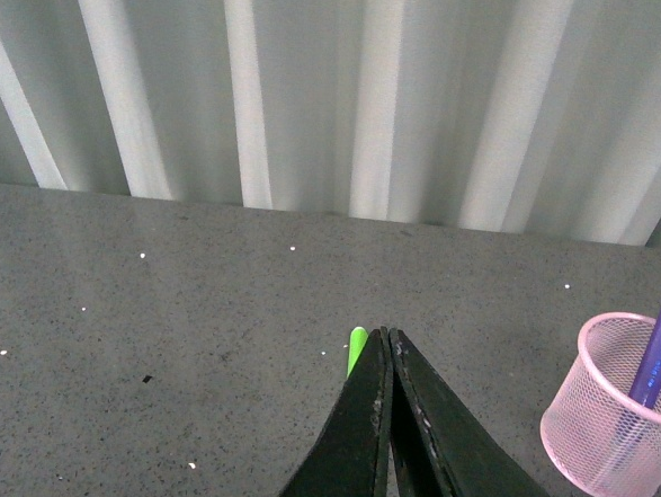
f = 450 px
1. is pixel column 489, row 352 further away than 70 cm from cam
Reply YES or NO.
NO.
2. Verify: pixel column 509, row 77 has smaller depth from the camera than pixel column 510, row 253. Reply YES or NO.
YES.
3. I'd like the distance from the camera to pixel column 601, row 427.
27.2 cm or so.
